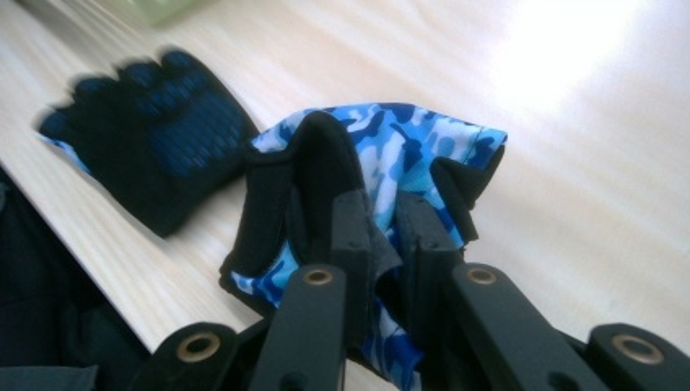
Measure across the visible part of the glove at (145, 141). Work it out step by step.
Physical size ≈ 8.3 cm
Opposite edges: (104, 185), (211, 73)
Size in pixels = √((211 − 104)² + (185 − 73)²) = 155 px
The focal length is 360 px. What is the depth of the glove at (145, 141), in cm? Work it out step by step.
Depth = focal length × physical size / size in pixels = 360 × 8.3 / 155 = 19.3 cm
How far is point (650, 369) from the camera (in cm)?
5.0
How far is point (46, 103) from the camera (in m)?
0.206
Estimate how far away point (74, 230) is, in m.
0.170
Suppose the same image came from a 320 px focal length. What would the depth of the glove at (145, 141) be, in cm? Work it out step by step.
Depth = focal length × physical size / size in pixels = 320 × 8.3 / 155 = 17.1 cm
